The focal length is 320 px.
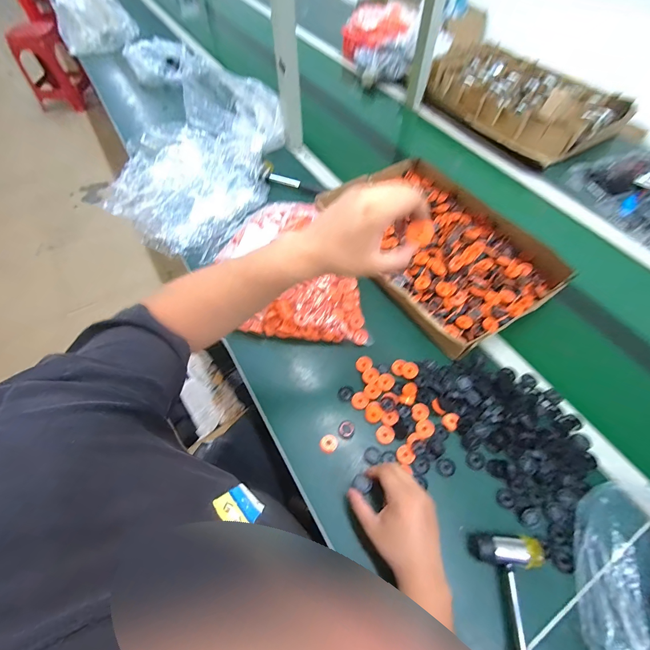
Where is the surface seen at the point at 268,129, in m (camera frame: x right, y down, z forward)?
(-0.157, -0.539, 0.881)

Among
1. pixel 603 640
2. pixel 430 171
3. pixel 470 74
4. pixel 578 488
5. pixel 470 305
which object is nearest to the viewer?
pixel 603 640

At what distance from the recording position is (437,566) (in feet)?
1.17

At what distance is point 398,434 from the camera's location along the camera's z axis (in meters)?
0.50

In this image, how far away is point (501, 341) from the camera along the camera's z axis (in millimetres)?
605

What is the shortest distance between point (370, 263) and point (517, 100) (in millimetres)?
970

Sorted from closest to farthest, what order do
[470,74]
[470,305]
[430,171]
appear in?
[470,305] < [430,171] < [470,74]

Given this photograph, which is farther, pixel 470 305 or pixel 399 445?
pixel 470 305

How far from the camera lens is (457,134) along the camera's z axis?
96.7 cm

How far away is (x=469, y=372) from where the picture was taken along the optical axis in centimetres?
54.9

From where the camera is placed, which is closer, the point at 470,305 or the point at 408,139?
the point at 470,305

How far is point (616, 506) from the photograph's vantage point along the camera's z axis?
448 mm

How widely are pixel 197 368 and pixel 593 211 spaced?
129.7cm

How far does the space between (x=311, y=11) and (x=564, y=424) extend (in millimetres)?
2020

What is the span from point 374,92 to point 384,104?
50mm

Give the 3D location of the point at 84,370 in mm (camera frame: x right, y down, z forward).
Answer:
(-185, 35, 246)

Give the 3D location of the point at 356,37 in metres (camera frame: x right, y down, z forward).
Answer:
(0.110, -1.012, 1.123)

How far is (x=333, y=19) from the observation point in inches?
63.76

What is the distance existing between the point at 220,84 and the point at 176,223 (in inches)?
21.44

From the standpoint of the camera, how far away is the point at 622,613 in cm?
38.6

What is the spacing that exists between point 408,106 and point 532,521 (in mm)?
1116

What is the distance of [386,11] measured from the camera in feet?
3.70

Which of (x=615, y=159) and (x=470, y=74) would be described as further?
(x=470, y=74)
